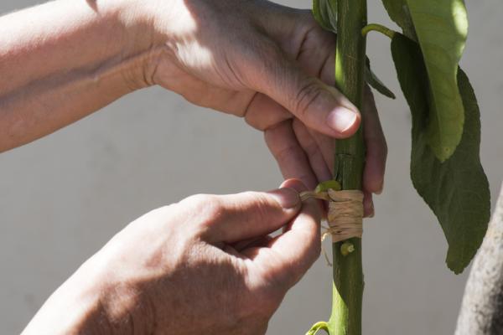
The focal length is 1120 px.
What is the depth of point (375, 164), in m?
0.74
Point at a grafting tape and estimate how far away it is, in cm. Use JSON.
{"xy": [341, 212], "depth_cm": 62.3}
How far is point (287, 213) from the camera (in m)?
0.65
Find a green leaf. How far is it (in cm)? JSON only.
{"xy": [452, 174], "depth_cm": 61.9}
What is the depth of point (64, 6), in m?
0.84
